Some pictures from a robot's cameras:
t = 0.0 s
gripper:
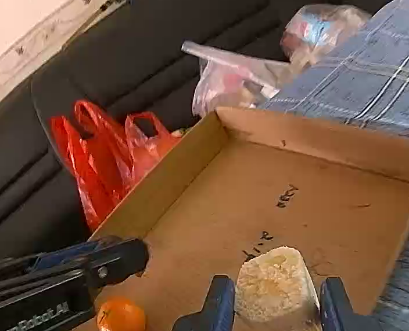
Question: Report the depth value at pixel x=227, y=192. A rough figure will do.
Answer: 30 centimetres

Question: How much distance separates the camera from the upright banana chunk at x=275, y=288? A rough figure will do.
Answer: 11 centimetres

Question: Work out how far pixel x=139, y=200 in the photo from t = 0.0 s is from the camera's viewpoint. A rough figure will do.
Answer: 30 centimetres

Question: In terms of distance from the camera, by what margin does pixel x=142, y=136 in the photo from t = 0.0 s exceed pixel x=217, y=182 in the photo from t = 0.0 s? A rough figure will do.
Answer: 49 centimetres

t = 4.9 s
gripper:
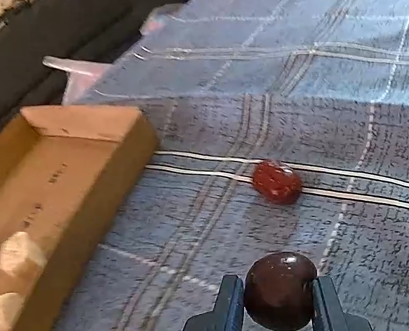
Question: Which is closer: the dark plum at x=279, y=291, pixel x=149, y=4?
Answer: the dark plum at x=279, y=291

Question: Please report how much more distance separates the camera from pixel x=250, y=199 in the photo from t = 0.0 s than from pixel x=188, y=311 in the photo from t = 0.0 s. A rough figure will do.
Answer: 5 centimetres

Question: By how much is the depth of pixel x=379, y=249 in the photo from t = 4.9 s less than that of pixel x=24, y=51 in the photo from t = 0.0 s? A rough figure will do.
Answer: 98 centimetres

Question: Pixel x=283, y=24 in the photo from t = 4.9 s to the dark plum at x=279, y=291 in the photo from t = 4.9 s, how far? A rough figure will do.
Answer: 32 centimetres

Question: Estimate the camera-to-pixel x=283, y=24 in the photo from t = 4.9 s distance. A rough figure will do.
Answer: 36 centimetres

